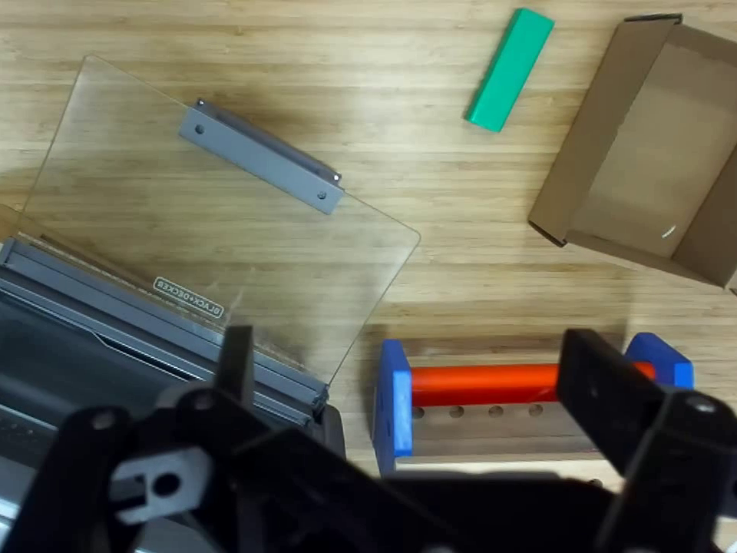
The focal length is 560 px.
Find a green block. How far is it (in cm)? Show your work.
Location: (528, 31)
Opposite edges: (492, 62), (527, 78)
Span in the image = √((527 - 492)² + (78 - 62)²) = 38 px
Physical span ≈ 3.1 cm
Distance = focal length × physical span / span in the image = 560 × 3.1 / 38 = 45.7 cm
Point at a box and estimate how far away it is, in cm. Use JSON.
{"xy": [668, 197], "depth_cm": 51.0}
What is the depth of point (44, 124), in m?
0.480
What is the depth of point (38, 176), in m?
0.496
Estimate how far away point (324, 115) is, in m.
0.479
